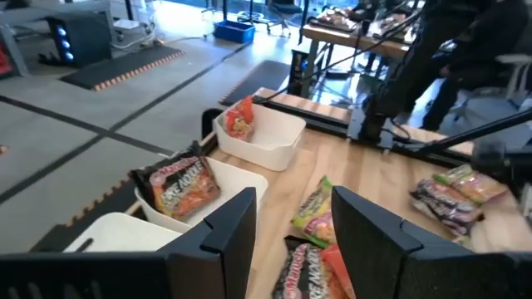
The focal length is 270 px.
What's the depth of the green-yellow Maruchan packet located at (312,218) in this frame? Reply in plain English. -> 0.497 meters.
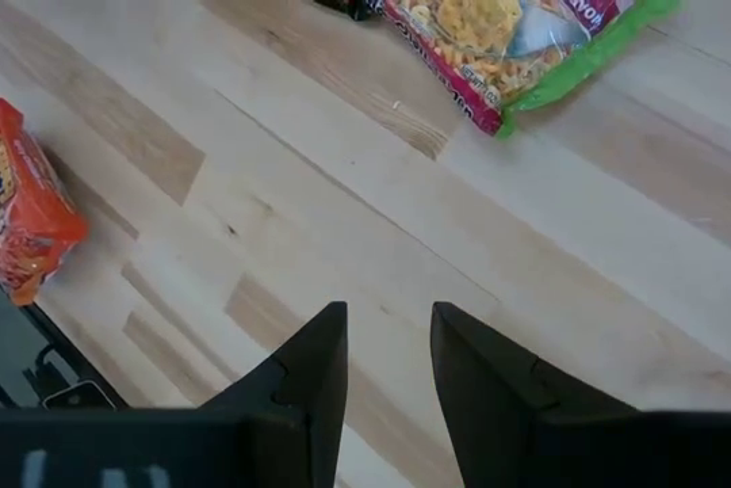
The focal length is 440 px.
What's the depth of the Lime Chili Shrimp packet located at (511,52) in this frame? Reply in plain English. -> 0.200 meters.
